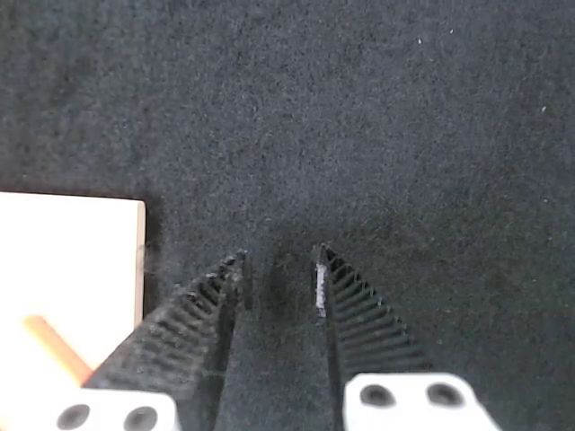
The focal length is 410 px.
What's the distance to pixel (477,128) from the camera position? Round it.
Depth: 5 in.
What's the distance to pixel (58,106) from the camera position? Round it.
Depth: 5 in.
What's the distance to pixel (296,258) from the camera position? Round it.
Depth: 5 in.
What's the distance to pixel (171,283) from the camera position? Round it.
Depth: 5 in.
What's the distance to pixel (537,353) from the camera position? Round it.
Depth: 6 in.
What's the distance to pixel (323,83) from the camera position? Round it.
Depth: 5 in.
